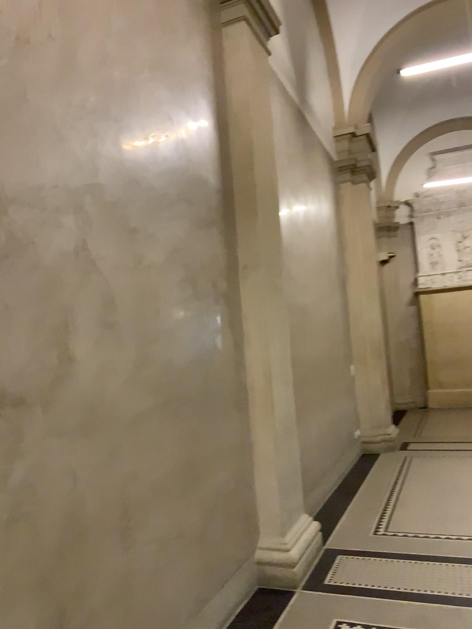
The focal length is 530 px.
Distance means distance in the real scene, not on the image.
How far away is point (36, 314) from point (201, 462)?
145cm

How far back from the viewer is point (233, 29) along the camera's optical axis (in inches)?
150

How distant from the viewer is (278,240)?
4.02m

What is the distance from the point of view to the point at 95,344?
85.0 inches

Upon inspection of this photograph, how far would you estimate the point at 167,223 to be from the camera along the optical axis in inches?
111

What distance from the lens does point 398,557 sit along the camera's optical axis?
3.67 metres

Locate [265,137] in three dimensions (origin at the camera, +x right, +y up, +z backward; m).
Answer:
(0.21, 1.29, -3.86)

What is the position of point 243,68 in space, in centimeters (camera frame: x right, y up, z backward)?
(5, 177, -380)

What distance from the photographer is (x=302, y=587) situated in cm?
331

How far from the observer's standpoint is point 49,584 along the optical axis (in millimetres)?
1792

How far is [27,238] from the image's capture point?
1.86 metres

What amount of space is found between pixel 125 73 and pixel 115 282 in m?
1.05

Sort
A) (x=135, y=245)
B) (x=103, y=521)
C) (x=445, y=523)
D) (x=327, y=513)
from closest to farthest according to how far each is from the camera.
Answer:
(x=103, y=521) → (x=135, y=245) → (x=445, y=523) → (x=327, y=513)

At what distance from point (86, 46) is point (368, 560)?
3560 millimetres

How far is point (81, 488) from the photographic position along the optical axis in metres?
1.99

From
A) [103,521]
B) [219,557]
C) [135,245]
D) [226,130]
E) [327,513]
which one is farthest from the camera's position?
[327,513]

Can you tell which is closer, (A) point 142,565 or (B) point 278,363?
(A) point 142,565

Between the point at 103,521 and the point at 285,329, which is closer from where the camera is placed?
the point at 103,521

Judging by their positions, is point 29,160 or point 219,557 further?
point 219,557

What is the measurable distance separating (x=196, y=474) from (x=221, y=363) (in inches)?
29.0

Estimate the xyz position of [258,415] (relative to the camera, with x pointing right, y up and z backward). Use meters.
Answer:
(0.15, -0.71, -3.65)

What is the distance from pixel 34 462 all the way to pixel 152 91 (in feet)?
6.51

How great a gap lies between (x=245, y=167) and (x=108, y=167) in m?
1.58
